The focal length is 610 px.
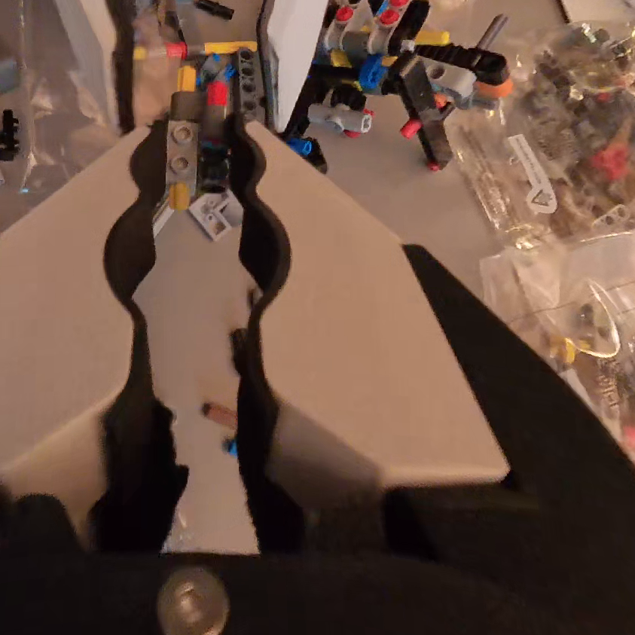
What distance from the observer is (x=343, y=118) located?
0.220 m

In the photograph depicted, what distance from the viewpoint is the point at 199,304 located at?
212 millimetres

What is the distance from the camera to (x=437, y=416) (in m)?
0.077

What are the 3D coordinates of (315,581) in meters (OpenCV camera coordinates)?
(-0.001, 0.021, 0.058)

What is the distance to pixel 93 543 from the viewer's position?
0.588 ft

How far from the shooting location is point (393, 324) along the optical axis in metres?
0.086

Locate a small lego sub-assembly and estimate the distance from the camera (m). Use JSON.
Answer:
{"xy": [200, 135], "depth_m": 0.137}

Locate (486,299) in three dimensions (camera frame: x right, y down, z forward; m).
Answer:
(0.065, -0.012, 0.270)

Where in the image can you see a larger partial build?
[392, 64]

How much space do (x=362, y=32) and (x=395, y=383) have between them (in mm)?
159

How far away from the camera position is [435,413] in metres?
0.077

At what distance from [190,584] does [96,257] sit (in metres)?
0.048

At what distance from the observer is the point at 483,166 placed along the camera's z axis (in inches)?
11.28

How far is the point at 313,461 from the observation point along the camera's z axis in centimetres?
7.5
